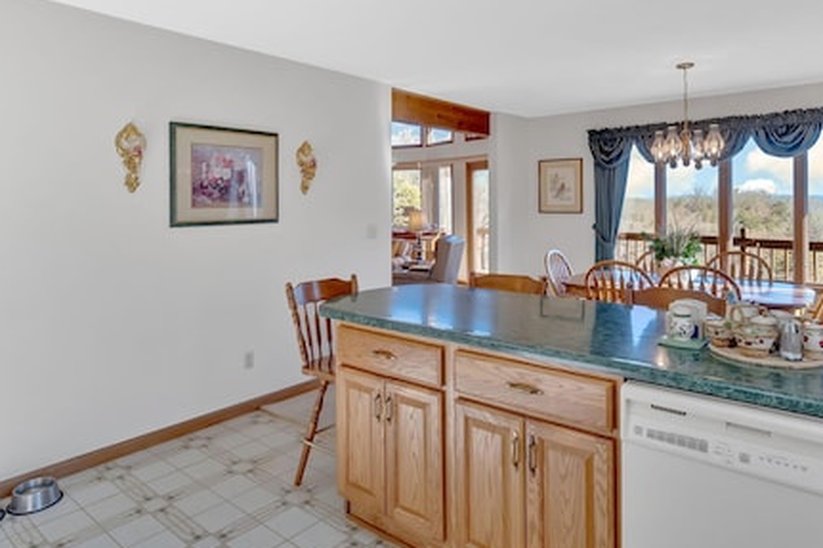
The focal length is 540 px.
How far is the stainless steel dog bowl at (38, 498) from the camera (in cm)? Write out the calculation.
Edges: (6, 510), (63, 492)
Physical size ~ 28.4 cm
Size in the image = sqrt((63 - 6)**2 + (510 - 492)**2) = 60 px
Depth = focal length * physical size / size in the image = 540 * 28.4 / 60 = 255.6 cm
